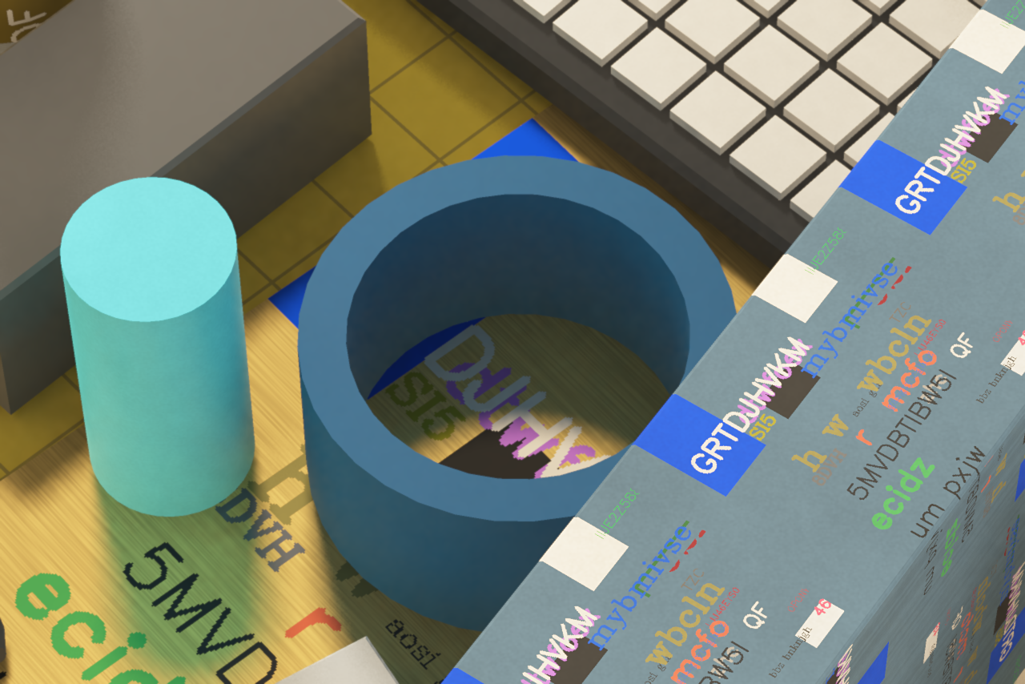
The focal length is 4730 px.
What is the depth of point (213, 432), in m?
1.05
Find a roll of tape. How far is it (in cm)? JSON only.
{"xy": [460, 275], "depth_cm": 108.6}
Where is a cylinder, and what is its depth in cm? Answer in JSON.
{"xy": [159, 344], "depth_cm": 101.6}
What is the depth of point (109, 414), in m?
1.04
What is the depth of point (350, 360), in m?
1.06
